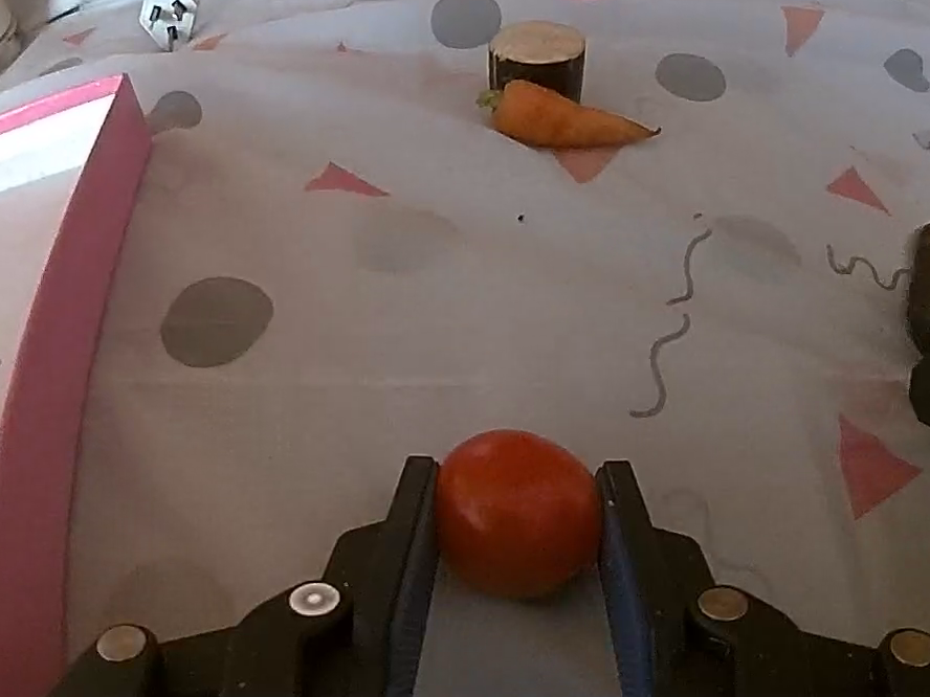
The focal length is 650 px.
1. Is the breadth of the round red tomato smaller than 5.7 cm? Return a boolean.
True
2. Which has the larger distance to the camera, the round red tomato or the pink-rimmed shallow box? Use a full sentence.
Checking the round red tomato against the pink-rimmed shallow box, the farther from the camera turns out to be the pink-rimmed shallow box.
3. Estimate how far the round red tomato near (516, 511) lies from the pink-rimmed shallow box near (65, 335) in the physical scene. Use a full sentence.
The estimated distance from the round red tomato to the pink-rimmed shallow box is 11.0 cm.
